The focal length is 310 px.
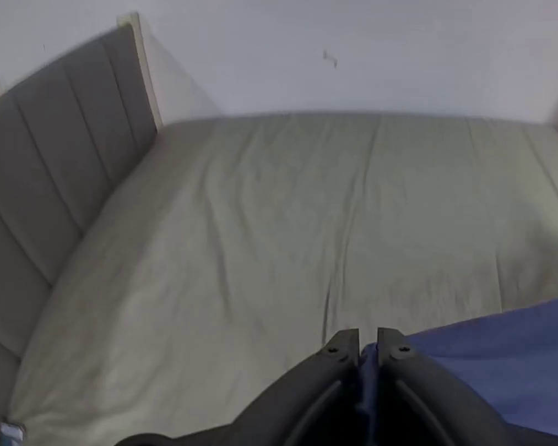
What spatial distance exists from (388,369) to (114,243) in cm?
65.5

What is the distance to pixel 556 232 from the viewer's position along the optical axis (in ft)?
1.493

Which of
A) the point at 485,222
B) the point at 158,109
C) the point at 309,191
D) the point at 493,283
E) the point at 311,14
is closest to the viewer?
the point at 493,283

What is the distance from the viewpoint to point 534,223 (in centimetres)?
48.3

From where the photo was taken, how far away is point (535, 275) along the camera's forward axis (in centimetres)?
40.5

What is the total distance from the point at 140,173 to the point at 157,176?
70mm

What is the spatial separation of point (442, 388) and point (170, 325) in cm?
46.7

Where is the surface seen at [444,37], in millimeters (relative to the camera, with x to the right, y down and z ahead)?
(439, -533, 694)

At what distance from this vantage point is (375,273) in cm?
47.7

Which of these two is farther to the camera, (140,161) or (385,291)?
(140,161)

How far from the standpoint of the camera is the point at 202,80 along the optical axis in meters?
0.904

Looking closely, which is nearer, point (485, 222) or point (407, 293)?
point (407, 293)

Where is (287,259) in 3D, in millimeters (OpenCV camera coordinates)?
(13, 61, 527)

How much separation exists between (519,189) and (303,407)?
0.738 metres

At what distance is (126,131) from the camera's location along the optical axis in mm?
798

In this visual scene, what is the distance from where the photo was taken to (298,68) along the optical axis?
0.841 m

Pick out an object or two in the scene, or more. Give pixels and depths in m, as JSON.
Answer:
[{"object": "bed", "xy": [295, 237], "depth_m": 0.559}]

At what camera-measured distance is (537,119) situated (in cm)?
78.9
